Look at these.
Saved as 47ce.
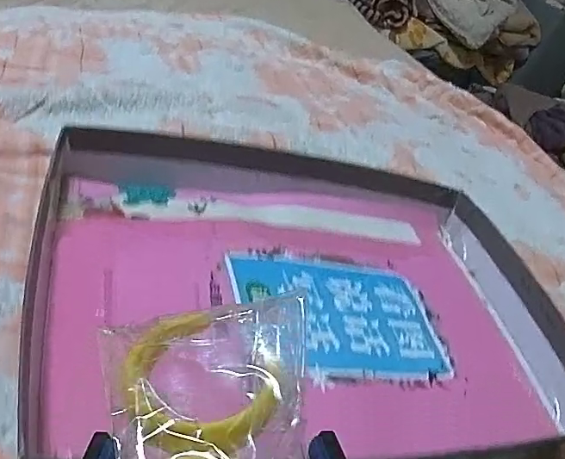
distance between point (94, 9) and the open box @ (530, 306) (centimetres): 68.9
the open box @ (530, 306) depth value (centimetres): 33.3
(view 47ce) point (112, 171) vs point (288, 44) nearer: point (112, 171)
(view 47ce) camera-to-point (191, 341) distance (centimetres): 12.7
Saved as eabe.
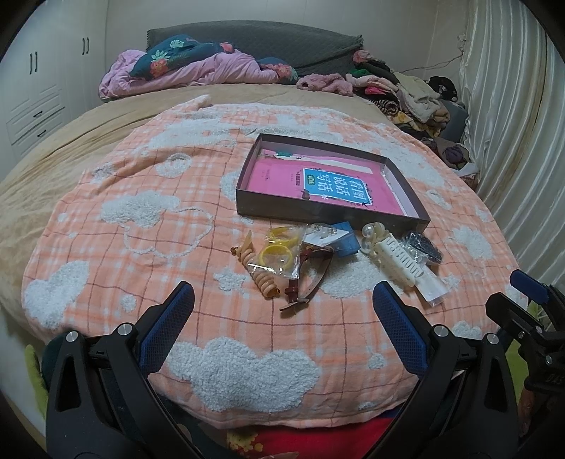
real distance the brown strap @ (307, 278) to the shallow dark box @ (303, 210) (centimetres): 9.2
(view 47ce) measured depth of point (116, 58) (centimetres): 52.5
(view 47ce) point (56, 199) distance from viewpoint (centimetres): 28.4
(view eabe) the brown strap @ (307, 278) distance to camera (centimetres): 24.1
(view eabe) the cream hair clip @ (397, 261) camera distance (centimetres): 24.4
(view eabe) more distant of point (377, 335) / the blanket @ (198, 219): blanket @ (198, 219)
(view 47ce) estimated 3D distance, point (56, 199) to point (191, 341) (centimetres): 19.4
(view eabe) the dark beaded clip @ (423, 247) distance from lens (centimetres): 27.5
